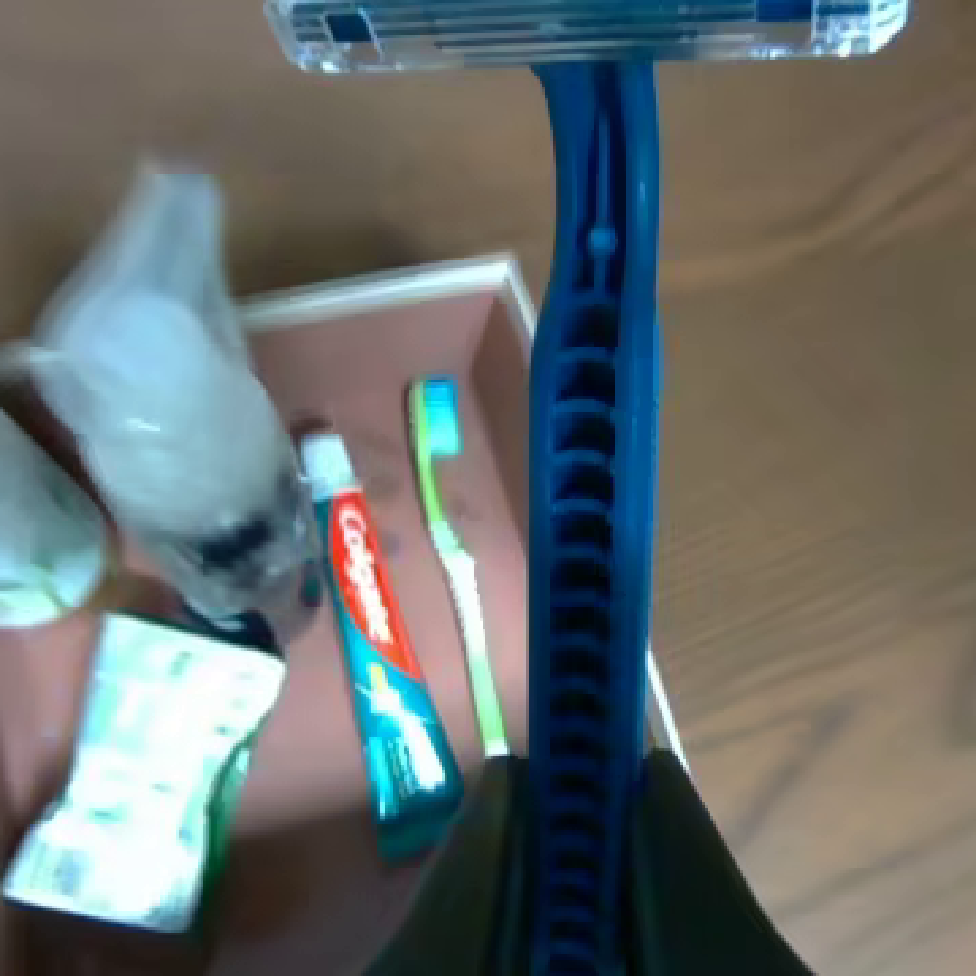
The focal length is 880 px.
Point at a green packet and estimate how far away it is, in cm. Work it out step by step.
Location: (120, 855)
Edges: (97, 917), (194, 632)
Apparent size = √((194 − 97)² + (917 − 632)²) = 301 px
True size ≈ 8.4 cm
Depth = focal length × true size ÷ apparent size = 880 × 8.4 ÷ 301 = 24.6 cm
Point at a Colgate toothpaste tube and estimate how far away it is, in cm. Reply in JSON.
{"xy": [408, 757], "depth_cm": 30.1}
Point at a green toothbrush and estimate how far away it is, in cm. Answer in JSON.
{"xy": [432, 397], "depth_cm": 33.8}
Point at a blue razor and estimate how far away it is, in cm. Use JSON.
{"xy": [578, 836], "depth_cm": 8.3}
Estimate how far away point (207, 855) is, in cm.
26.7
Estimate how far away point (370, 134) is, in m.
0.374
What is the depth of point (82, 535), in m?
0.262
